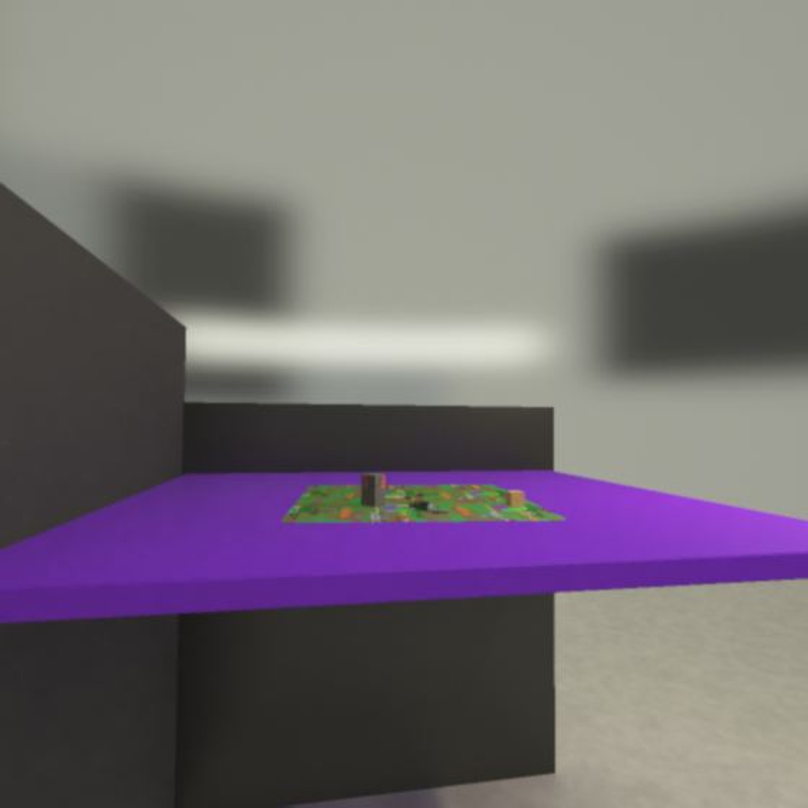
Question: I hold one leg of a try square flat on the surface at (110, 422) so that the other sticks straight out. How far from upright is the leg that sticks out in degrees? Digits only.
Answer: 90

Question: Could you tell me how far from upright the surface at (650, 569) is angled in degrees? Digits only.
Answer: 0

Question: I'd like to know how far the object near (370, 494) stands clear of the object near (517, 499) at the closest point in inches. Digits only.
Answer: 8.1

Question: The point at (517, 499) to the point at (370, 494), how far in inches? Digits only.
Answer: 9.6

